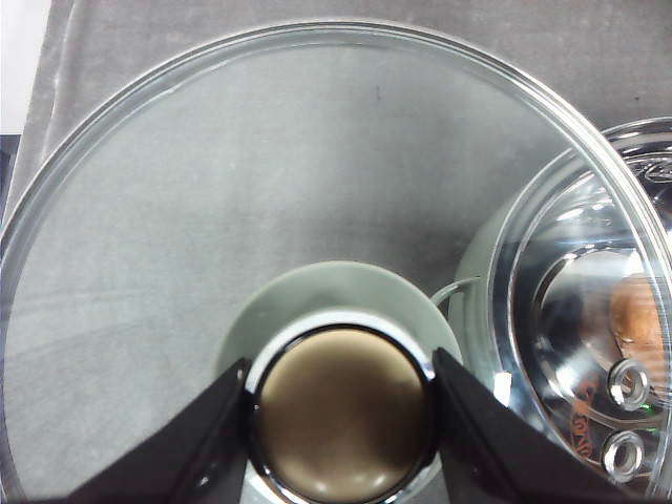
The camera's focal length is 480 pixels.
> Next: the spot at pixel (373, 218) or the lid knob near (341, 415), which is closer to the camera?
The lid knob near (341, 415)
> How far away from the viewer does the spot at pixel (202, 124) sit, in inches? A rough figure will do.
Roughly 19 in
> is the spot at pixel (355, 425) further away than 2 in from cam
Yes
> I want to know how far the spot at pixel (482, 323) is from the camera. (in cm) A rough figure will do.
Roughly 28 cm
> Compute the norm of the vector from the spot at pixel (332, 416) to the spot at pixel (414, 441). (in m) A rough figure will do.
Roughly 0.02 m
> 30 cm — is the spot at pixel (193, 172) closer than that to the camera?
No
